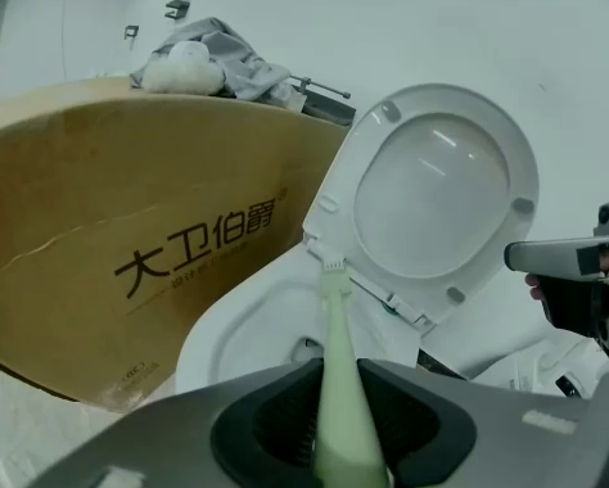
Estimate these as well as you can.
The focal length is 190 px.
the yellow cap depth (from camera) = Not in view.
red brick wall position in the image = No red brick wall in view.
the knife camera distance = Knife not visible.
the brush handle observed depth = 10.5 centimetres.
